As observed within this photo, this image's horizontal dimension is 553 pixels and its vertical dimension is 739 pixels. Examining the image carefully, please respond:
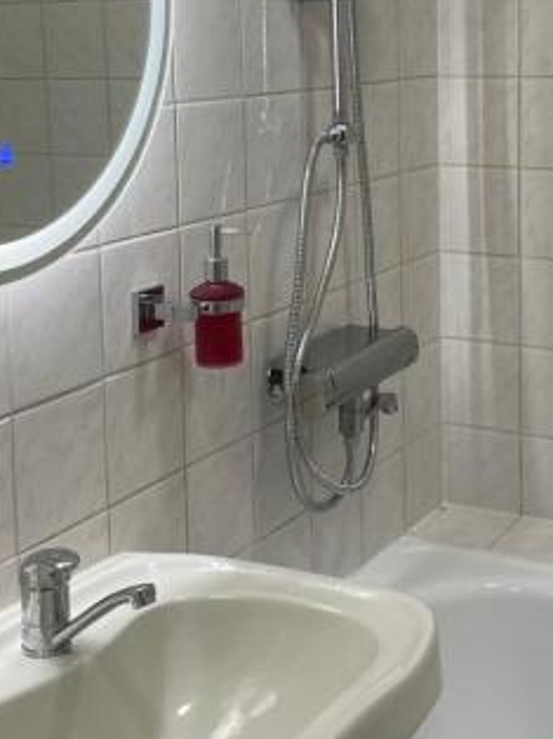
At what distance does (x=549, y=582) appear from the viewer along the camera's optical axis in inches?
92.7

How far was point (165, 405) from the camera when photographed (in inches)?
71.3

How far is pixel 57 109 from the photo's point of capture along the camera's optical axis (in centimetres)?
156

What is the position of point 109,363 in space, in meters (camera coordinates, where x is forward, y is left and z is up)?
(1.69, 0.20, 0.01)

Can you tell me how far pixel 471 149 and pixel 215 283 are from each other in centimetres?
91

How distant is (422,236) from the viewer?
2490mm

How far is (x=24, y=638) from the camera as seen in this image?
1.48 meters

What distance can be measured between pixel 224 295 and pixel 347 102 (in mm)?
484

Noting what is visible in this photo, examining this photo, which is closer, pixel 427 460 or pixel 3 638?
pixel 3 638

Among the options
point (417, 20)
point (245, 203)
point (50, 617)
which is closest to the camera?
point (50, 617)

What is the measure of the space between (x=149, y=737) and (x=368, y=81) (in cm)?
114

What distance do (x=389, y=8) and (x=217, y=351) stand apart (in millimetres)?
852

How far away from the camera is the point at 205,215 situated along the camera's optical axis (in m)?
1.85

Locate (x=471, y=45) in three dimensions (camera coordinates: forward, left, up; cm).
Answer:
(243, -36, 60)

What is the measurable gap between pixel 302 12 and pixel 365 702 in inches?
43.0

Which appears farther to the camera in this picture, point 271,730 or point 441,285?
point 441,285

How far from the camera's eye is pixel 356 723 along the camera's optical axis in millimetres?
1294

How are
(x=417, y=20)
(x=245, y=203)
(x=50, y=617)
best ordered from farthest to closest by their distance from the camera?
1. (x=417, y=20)
2. (x=245, y=203)
3. (x=50, y=617)

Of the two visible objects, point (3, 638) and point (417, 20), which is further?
point (417, 20)

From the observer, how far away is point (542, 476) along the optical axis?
258cm

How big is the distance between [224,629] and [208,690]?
0.22ft

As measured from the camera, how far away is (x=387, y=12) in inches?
89.5

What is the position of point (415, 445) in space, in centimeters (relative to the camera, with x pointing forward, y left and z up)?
(256, -26, -14)
